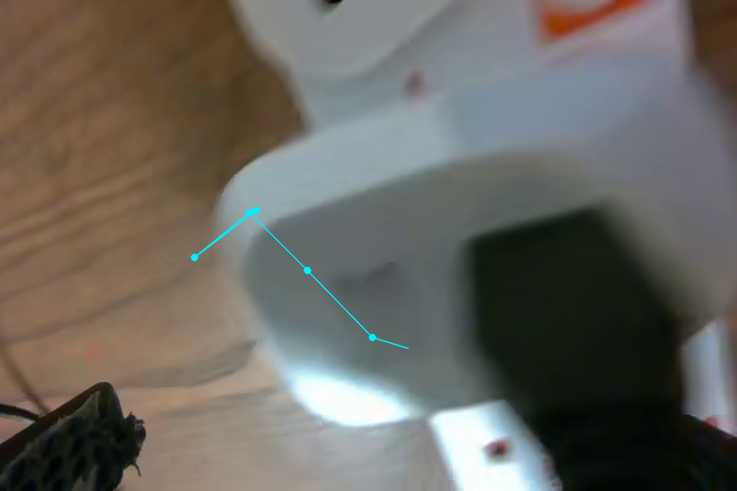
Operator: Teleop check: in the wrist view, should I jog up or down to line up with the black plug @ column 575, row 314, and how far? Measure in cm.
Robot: 4.1 up
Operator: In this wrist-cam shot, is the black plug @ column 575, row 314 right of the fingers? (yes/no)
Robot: Yes
